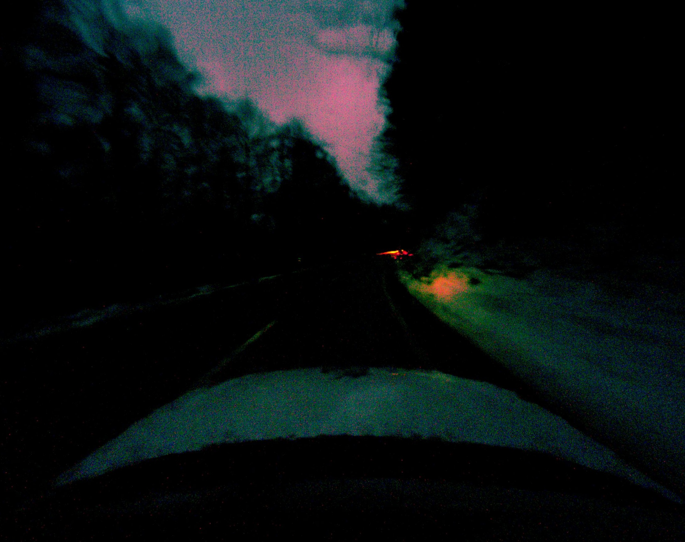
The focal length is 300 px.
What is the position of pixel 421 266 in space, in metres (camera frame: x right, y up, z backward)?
(3.42, 0.24, -13.08)

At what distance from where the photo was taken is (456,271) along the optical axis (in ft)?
33.9

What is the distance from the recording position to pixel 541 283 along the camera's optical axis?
307 inches

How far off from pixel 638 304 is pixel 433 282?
579cm

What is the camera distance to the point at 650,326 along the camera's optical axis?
4223 mm

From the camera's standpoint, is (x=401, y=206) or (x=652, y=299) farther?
(x=401, y=206)

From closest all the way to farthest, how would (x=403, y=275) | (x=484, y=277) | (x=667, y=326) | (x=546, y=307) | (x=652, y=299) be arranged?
(x=667, y=326) < (x=652, y=299) < (x=546, y=307) < (x=484, y=277) < (x=403, y=275)

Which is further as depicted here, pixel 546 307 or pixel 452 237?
pixel 452 237

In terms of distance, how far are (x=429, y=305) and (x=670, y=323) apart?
4.41 metres

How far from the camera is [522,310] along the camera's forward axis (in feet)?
20.8

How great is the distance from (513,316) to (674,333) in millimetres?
2369

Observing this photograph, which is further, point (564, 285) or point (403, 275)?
point (403, 275)

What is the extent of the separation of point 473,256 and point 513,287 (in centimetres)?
161

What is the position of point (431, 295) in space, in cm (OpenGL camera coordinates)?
(280, -75, -963)

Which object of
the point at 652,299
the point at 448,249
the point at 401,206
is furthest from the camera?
the point at 401,206

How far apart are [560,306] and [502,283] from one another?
3146mm

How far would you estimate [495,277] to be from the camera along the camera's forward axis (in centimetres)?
947

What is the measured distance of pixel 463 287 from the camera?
9635mm

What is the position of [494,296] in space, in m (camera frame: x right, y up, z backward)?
(4.02, -0.65, -8.05)

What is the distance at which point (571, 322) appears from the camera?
5.18m

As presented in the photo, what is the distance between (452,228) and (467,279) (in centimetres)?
336

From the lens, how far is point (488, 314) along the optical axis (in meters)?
6.62

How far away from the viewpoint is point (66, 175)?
38.1ft
